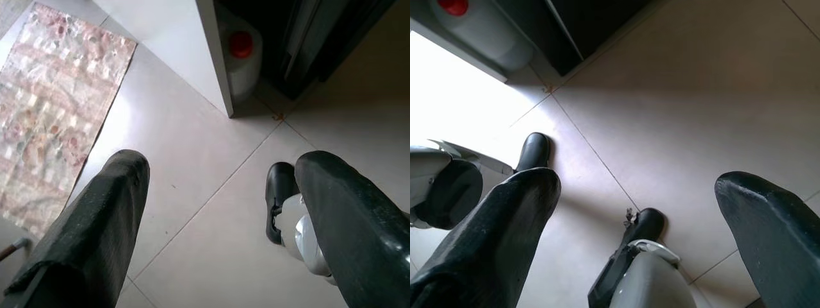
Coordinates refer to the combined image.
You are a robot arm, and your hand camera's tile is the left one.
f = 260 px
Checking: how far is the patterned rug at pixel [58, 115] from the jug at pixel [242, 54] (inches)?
I'd say 23.1 in.

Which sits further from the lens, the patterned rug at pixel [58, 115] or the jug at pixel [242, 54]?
The patterned rug, it's more distant.

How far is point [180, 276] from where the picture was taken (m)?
Estimated at 0.685 m.

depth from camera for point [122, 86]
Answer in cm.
Maybe 73.4 cm.

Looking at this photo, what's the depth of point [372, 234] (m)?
Roughly 0.061 m from the viewpoint.

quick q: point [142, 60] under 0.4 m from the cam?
Nope

